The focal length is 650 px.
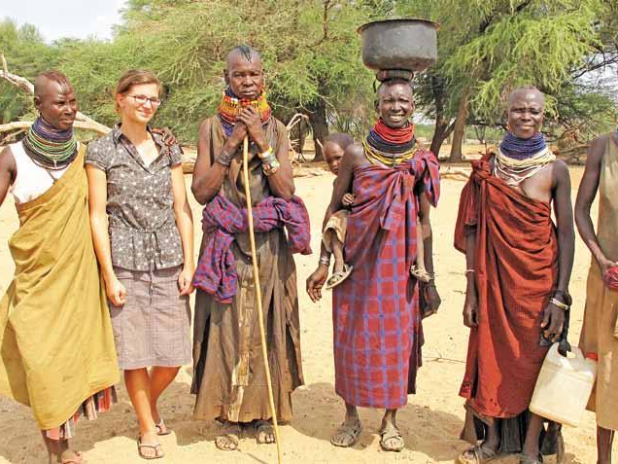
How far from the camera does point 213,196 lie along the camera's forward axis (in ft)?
11.0

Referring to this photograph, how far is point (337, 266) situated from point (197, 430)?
1306 mm

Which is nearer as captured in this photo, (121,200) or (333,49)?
(121,200)

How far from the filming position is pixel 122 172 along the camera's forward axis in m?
3.20

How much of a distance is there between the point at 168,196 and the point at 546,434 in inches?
89.7

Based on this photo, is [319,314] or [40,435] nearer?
[40,435]

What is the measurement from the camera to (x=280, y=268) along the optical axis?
11.3 feet

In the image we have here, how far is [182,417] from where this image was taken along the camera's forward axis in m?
3.97

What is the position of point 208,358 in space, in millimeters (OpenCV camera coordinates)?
(-525, 660, 3404)

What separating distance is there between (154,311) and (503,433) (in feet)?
6.24

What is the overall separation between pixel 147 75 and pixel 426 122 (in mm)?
19460

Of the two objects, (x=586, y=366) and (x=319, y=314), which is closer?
(x=586, y=366)

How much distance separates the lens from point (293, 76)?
15.9 meters

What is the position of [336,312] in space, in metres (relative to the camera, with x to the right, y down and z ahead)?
(0.15, 0.43, 3.46)

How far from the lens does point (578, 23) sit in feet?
48.8

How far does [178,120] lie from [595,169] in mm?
15346

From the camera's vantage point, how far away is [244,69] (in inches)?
122

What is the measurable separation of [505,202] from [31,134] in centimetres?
221

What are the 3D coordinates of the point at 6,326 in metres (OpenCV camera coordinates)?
(-1.43, 0.44, 3.11)

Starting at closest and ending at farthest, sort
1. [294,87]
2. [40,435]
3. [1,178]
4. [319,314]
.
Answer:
[1,178]
[40,435]
[319,314]
[294,87]

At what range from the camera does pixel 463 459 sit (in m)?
3.26

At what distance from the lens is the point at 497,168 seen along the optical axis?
10.2 feet

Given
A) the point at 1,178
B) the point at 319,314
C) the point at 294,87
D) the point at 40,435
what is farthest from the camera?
the point at 294,87
